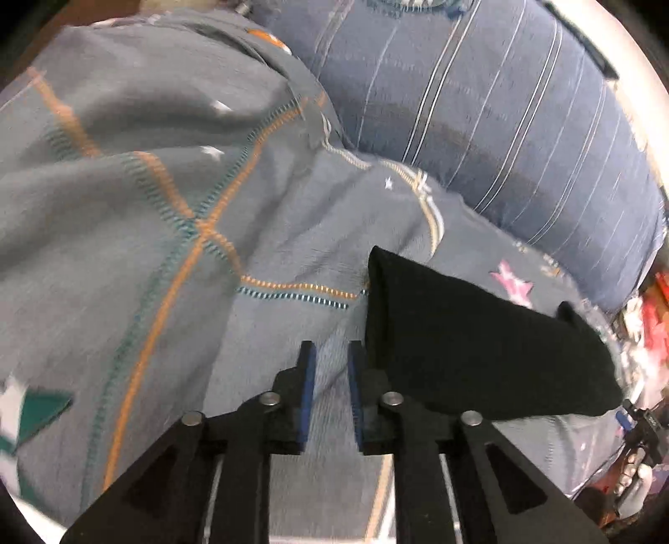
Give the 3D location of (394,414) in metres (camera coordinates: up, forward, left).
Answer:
(-0.041, 0.070, -0.019)

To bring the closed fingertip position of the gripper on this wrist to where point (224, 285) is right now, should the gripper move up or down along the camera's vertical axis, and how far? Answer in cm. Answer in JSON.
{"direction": "up", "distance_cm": 3.2}

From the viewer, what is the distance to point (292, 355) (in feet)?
0.469

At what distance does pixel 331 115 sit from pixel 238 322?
0.813 ft

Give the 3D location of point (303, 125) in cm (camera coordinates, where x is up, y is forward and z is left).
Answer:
(14.4, 20.7, 2.6)

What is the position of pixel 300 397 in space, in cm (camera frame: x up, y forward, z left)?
(-4.0, 8.1, 1.1)

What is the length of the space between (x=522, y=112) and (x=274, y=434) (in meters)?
0.466

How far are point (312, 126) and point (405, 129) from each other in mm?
158

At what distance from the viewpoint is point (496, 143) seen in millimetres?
288

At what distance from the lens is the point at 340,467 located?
119mm

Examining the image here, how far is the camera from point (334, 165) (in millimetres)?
254

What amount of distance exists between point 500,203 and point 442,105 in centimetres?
19.4

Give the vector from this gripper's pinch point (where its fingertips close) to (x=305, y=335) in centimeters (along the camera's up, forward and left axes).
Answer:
(0.2, 2.2, 1.6)

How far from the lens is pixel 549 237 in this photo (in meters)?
0.378

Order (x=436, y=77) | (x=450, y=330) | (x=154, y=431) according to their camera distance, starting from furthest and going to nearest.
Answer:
(x=436, y=77) → (x=450, y=330) → (x=154, y=431)

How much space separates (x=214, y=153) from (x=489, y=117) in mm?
366

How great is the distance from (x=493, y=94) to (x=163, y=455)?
0.463 m

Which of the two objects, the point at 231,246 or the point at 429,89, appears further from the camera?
the point at 429,89

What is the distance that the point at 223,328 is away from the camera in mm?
137

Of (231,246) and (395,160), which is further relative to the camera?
(395,160)

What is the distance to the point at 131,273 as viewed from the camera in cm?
8.2

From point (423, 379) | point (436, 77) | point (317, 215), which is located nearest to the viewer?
point (423, 379)

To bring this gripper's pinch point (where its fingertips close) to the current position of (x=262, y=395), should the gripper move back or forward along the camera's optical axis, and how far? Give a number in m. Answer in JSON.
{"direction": "back", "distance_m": 0.051}

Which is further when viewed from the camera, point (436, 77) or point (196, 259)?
point (436, 77)

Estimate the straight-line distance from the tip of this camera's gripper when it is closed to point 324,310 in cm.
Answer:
3.9

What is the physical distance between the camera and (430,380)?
160mm

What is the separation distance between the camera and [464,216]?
298 mm
